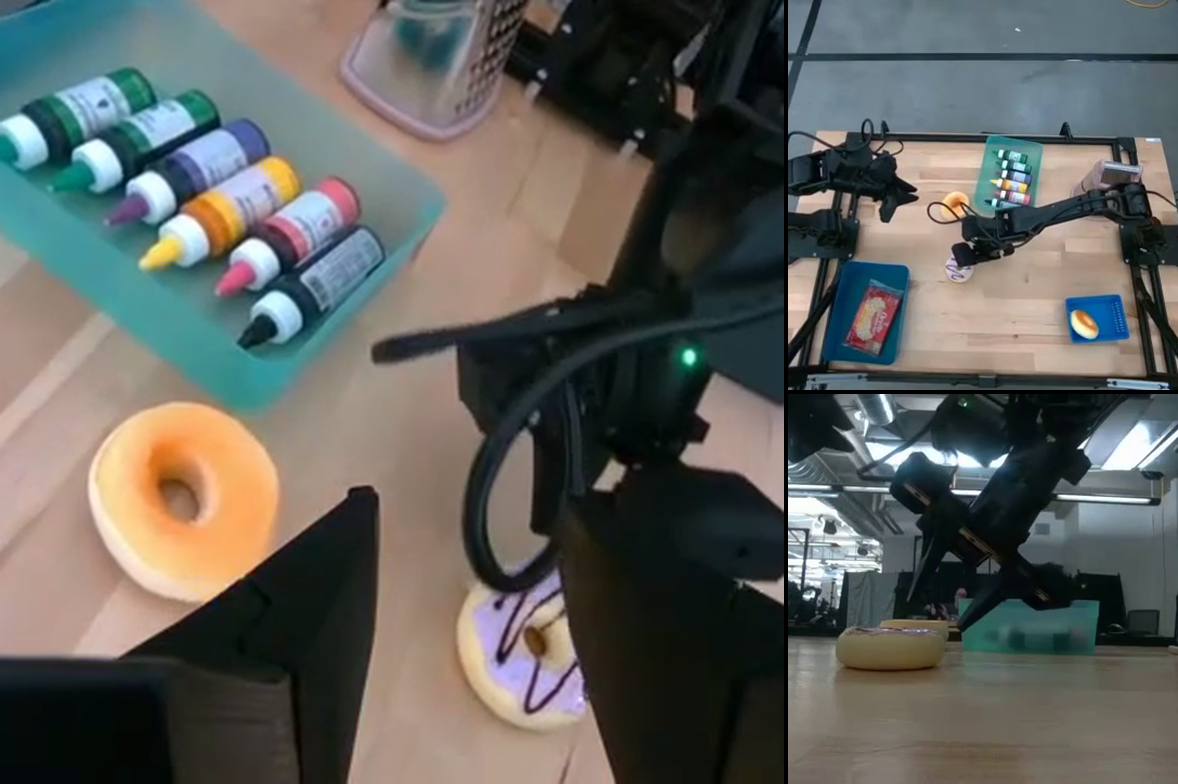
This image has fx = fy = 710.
I need to know if the spot at (749, 39) is closer than 50 centimetres to the camera.
=> Yes.
How much distance separates the camera from the orange donut at (182, 495)? Use a full sentence.
=> The z-distance from the camera to the orange donut at (182, 495) is 34 centimetres.
Would you say the spot at (572, 281) lies more than 70 centimetres from where the camera is?
=> No.
Need to know the nearer one: the spot at (452, 474) or the spot at (210, 436). Use a full sentence.
=> Comparing the spot at (452, 474) with the spot at (210, 436), the nearer to the camera is the spot at (210, 436).
How far does the orange donut at (182, 495) sit from the spot at (131, 361)? Use a full sentence.
=> The 3D distance between the spot at (131, 361) and the orange donut at (182, 495) comes to 9 centimetres.
Judging by depth only, is the spot at (256, 482) nearer to the viewer than the spot at (131, 361)?
=> Yes.
